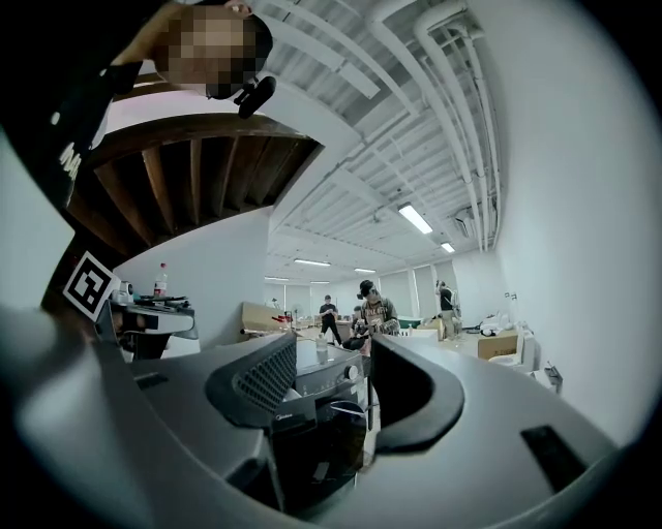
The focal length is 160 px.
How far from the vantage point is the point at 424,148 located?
1.333 meters

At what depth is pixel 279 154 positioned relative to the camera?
121.5 centimetres

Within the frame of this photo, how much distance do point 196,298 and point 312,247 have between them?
9.712 feet

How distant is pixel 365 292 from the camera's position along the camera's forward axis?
5.700 feet

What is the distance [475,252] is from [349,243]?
386.1 centimetres

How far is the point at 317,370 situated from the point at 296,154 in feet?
5.744

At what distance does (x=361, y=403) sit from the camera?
623 mm

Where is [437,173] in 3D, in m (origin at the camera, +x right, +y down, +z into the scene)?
(1.369, -1.132, 1.663)

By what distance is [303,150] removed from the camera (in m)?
1.350

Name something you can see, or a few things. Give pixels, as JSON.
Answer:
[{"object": "washing machine", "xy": [316, 414]}]

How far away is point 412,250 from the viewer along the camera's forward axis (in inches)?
181.57

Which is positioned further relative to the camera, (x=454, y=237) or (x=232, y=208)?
(x=454, y=237)

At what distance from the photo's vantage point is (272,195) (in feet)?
6.593

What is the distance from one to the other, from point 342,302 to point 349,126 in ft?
17.027

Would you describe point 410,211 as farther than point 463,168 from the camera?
Yes

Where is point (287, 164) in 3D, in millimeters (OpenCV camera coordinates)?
(-486, -1026, 1505)

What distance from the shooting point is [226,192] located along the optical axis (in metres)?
1.404

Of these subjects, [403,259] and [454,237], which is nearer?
[454,237]
